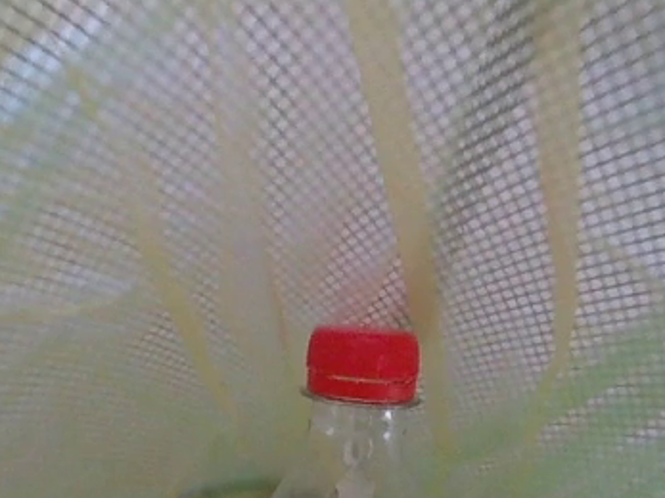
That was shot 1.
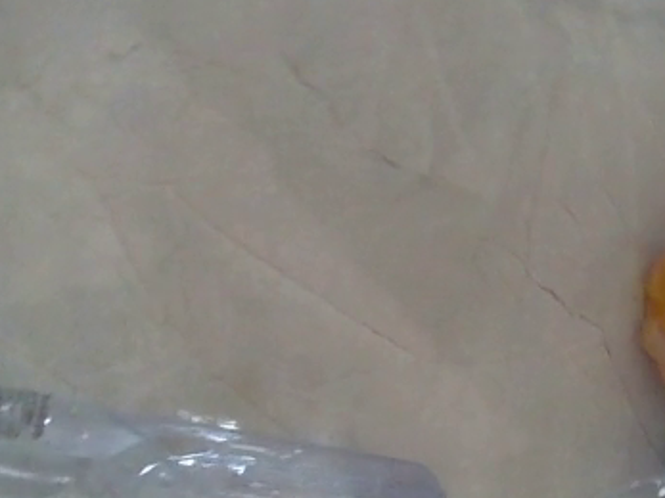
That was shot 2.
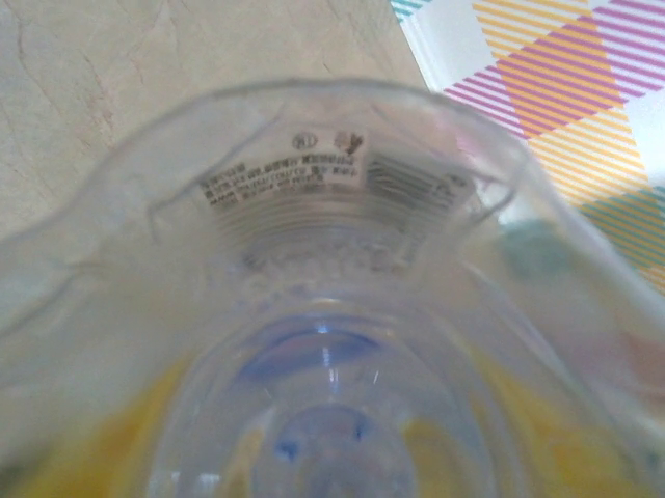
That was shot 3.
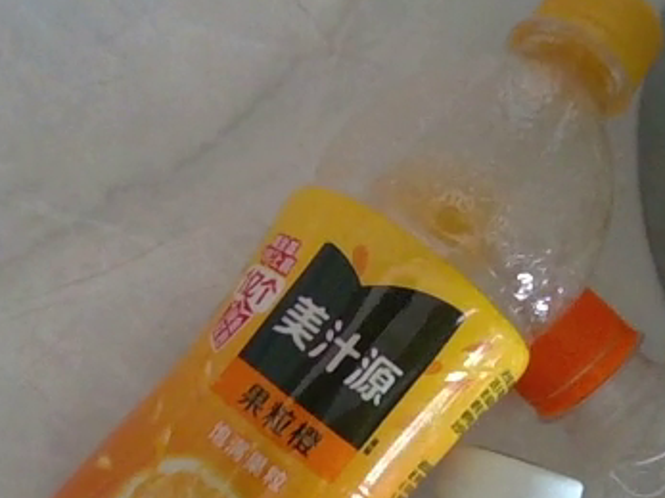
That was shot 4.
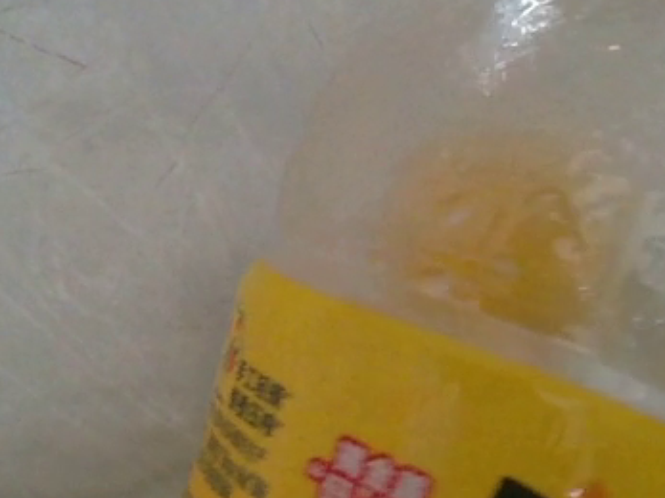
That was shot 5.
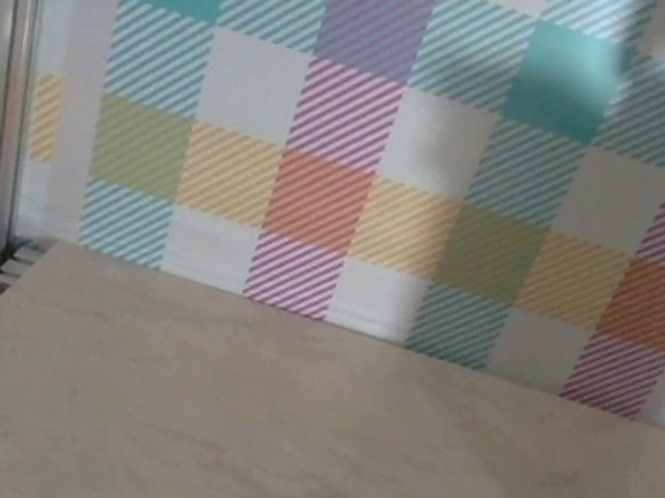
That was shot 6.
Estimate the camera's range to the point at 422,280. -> 0.751 m
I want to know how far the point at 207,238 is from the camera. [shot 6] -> 0.746 m
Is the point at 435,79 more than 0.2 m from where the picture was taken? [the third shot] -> yes
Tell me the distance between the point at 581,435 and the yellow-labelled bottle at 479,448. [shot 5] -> 0.009 m
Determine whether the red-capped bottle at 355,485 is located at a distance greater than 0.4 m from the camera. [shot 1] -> no
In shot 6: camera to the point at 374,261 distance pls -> 0.746 m
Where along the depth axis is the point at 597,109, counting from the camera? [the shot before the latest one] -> 0.119 m
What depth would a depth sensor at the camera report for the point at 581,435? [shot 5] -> 0.066 m
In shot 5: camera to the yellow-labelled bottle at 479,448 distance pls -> 0.066 m
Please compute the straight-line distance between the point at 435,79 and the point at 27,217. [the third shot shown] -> 0.417 m
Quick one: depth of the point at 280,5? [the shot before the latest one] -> 0.127 m
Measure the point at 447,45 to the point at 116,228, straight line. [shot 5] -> 0.062 m
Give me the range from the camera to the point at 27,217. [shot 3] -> 0.191 m
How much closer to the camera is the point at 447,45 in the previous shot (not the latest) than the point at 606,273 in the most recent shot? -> 0.611 m
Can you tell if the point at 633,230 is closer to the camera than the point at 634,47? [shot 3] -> no
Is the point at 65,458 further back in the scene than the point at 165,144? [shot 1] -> yes
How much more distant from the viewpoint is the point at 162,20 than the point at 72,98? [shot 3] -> 0.044 m
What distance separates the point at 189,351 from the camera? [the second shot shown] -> 0.214 m
